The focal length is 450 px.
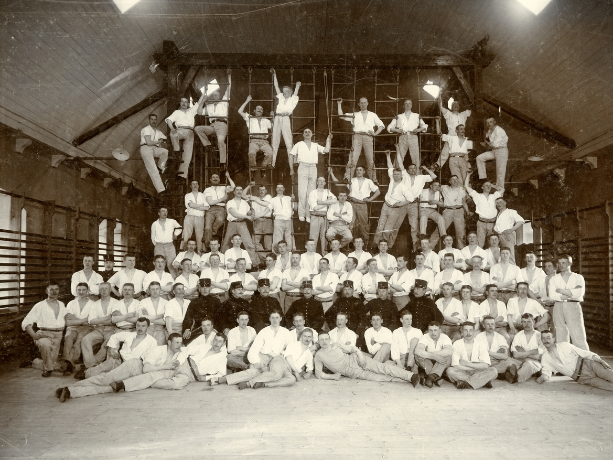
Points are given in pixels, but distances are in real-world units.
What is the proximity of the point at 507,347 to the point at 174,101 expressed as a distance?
8282 mm

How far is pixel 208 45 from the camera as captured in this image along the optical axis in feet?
33.5

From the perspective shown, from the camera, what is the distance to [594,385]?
582cm

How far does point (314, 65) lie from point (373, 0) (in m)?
1.87

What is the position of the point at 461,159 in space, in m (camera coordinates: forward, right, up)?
(9.72, 3.34, 1.52)

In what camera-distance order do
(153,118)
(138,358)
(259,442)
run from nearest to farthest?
1. (259,442)
2. (138,358)
3. (153,118)

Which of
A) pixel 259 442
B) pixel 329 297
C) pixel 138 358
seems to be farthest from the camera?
pixel 329 297

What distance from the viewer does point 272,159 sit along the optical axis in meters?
9.95

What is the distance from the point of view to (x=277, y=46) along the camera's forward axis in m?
10.2

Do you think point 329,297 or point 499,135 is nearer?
point 329,297

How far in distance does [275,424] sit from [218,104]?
7656mm

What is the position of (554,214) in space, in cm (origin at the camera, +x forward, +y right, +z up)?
(1068, 585, 37)

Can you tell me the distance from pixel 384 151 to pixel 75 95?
630cm

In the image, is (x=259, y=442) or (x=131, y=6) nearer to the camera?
(x=259, y=442)

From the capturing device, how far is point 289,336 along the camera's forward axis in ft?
21.2

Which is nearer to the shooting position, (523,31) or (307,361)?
(307,361)

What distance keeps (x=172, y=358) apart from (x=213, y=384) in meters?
0.70

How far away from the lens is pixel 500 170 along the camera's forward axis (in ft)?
31.0

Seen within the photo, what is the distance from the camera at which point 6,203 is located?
791cm

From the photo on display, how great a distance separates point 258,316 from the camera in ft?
23.9

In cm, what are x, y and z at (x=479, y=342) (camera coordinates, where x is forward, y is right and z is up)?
(625, 238, -156)

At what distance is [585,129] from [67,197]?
36.8ft

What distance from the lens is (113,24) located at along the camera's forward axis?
8.21 m
